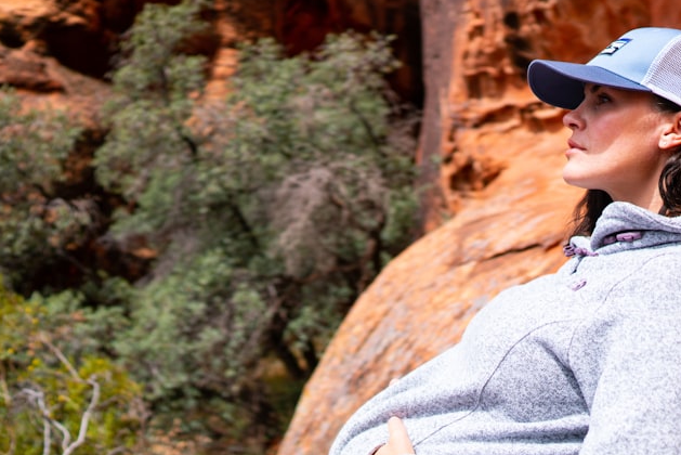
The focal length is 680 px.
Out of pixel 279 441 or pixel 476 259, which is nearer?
pixel 476 259

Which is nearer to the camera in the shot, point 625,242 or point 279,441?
point 625,242

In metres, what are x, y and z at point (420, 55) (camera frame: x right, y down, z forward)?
(1.32, -2.85, 11.25)

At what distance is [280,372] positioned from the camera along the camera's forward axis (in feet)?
24.2

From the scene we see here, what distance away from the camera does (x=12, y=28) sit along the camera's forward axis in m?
8.14

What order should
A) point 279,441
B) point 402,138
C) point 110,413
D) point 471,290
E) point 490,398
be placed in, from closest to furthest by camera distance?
1. point 490,398
2. point 471,290
3. point 110,413
4. point 279,441
5. point 402,138

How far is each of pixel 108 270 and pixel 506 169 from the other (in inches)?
183

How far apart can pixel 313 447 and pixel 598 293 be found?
209 cm

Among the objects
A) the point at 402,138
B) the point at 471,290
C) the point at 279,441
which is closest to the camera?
the point at 471,290

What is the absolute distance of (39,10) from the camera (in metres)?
8.18

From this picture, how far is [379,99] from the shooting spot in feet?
23.9

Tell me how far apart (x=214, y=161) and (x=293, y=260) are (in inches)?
51.9

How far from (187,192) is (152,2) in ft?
11.4

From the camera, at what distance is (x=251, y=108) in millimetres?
6868

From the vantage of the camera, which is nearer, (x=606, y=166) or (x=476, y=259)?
(x=606, y=166)

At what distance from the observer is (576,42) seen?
5.08 metres

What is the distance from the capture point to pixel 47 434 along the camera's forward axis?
333 cm

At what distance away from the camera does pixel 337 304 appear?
6610 mm

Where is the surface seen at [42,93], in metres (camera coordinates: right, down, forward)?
(-3.63, -1.63, 8.00)

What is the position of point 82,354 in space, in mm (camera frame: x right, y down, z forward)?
(-2192, 1080, 5682)

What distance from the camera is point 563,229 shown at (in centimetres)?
302

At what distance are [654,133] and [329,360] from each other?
252cm

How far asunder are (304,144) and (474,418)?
222 inches
